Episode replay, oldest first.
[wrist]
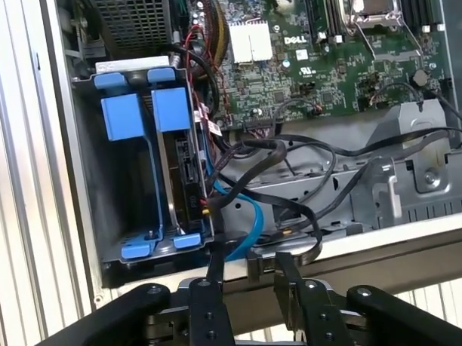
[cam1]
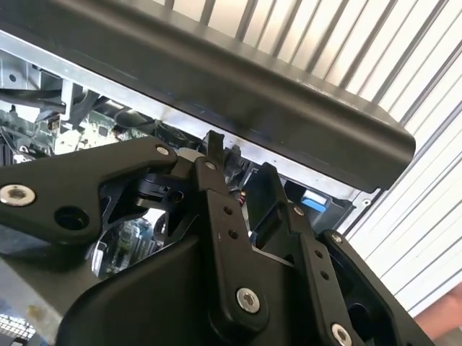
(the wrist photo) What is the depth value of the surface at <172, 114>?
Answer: 7.3 in
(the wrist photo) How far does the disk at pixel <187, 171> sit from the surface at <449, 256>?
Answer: 7.3 in
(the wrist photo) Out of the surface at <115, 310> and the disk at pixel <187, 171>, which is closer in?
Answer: The surface at <115, 310>
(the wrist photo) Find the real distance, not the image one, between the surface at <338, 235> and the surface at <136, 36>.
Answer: 8.9 in
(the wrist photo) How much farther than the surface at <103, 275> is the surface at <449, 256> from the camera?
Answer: 1.3 in
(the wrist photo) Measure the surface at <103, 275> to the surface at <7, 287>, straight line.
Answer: 8.6 in
